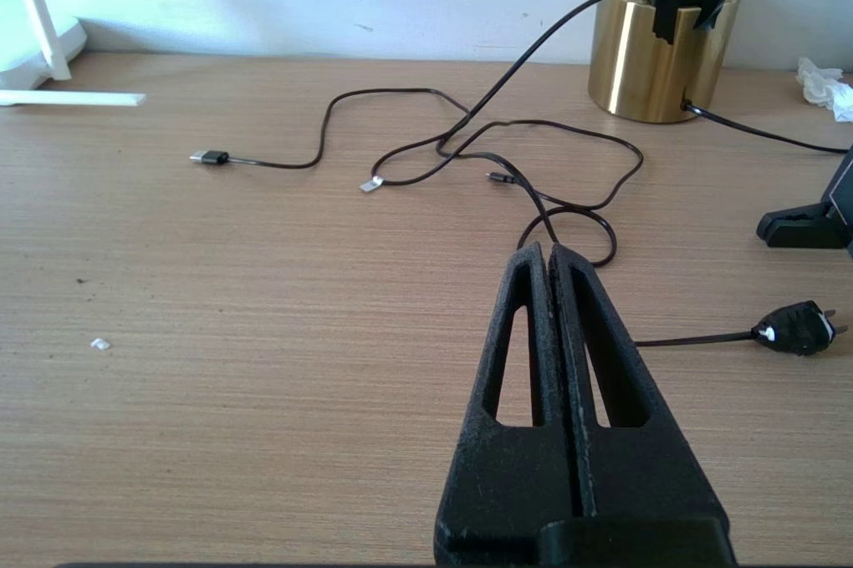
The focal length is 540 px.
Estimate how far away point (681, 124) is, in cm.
52.1
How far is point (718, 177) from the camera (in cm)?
46.8
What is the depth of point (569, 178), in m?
0.461
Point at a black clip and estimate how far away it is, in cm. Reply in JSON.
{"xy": [809, 226], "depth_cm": 40.5}
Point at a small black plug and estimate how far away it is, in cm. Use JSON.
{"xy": [794, 329], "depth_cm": 34.2}
